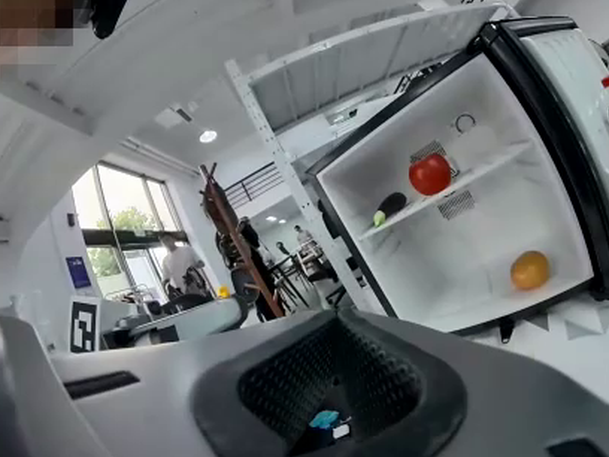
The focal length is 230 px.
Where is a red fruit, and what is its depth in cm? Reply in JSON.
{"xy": [429, 173], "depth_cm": 38.7}
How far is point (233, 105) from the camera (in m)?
4.805
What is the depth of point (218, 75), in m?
1.543
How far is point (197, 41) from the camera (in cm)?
142.1
